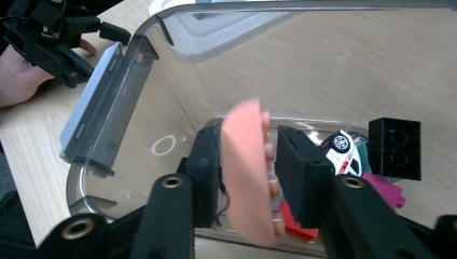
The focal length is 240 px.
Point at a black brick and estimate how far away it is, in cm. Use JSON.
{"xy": [395, 147], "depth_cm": 18.7}
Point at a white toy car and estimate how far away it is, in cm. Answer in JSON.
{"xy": [344, 151], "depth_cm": 19.1}
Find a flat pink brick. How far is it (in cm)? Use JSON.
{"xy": [246, 174], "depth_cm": 8.9}
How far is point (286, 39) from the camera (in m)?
0.185
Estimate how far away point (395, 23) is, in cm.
15.7
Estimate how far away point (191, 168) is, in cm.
7.3
